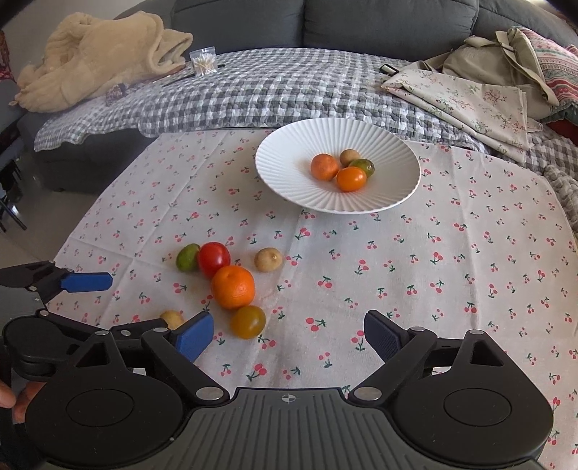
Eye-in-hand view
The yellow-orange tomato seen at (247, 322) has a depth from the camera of 0.230 metres.
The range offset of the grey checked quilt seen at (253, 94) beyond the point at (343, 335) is 0.239 metres.
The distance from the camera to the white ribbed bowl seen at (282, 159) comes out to 0.357 metres.
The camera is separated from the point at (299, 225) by 0.319 metres.
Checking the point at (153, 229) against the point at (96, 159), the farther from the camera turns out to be the point at (96, 159).
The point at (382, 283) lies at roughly 0.261 metres from the camera.
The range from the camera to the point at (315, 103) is 0.439 metres.
